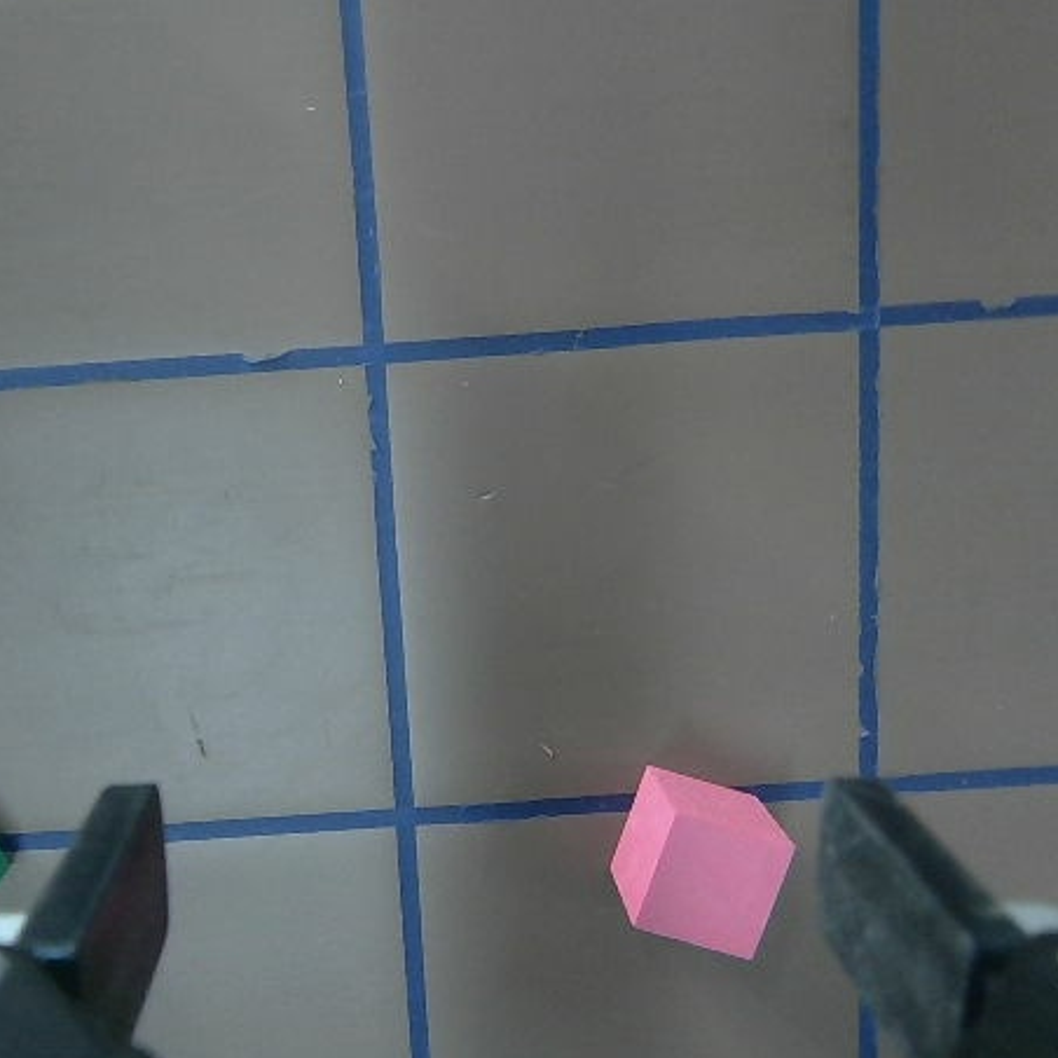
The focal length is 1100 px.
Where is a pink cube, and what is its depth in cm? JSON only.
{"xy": [703, 857], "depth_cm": 49.8}
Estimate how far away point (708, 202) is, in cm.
51.6
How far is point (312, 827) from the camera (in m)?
0.568
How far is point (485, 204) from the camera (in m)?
0.517
